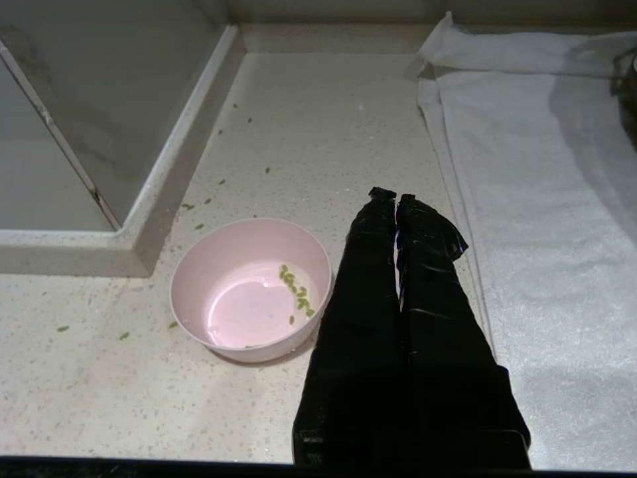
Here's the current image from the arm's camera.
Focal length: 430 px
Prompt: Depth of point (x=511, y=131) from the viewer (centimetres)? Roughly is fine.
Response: approximately 48 cm

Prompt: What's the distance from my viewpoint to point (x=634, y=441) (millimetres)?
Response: approximately 271 mm

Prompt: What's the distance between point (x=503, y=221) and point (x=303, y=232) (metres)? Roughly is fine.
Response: approximately 0.19 m

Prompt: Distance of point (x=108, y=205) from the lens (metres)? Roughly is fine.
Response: approximately 0.35 m

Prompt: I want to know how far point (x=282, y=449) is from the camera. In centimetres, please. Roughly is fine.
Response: approximately 29 cm

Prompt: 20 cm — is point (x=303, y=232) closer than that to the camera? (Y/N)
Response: N

